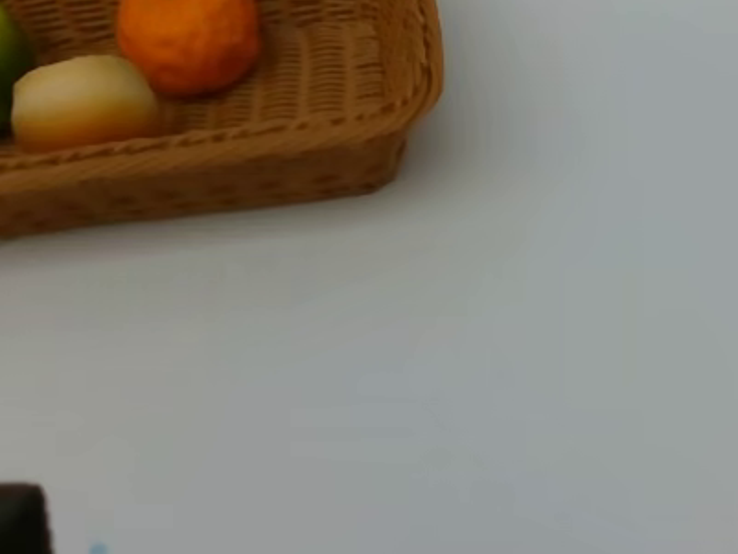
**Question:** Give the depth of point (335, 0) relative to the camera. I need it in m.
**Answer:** 0.632 m

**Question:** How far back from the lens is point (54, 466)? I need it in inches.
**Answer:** 18.3 in

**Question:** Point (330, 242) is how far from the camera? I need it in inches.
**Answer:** 20.9 in

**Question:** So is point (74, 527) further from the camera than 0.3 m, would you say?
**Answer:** Yes

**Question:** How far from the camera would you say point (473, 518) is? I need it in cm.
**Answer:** 41.8 cm

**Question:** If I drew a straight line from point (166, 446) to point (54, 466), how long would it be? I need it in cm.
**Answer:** 4.7 cm

